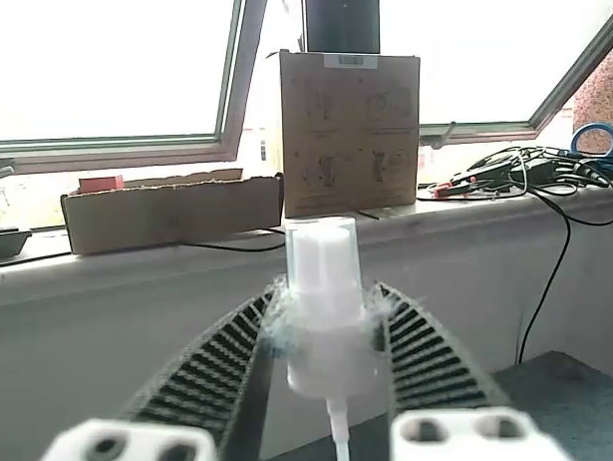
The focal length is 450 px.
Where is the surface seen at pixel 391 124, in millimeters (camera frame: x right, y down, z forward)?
(104, -130, 552)

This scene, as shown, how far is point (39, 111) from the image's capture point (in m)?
0.72

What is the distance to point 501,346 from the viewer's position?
67.3 cm

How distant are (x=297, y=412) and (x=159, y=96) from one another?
0.58m

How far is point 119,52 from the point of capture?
2.371 ft

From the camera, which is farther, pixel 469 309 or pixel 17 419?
pixel 469 309

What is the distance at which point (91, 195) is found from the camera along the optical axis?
0.37 m

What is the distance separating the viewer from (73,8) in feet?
2.17

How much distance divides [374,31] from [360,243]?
0.33 meters

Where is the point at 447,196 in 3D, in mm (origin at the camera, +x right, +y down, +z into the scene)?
(195, -48, 625)

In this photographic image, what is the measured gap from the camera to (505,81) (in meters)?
1.15

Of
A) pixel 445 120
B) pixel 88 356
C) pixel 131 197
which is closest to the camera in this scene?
pixel 131 197

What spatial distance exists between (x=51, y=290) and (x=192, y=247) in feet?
0.39

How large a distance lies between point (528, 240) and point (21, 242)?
2.050ft

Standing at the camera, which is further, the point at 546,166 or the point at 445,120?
the point at 445,120

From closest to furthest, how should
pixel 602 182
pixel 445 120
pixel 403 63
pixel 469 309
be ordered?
pixel 403 63
pixel 469 309
pixel 602 182
pixel 445 120

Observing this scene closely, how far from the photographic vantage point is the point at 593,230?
0.72 metres

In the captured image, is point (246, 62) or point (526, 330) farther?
point (246, 62)

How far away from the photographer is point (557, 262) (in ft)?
2.27

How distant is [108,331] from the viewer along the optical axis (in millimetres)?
416

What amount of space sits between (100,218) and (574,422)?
57.7 cm

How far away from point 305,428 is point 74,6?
665mm

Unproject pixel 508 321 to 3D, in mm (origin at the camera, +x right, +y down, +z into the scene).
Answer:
(301, 136, 671)
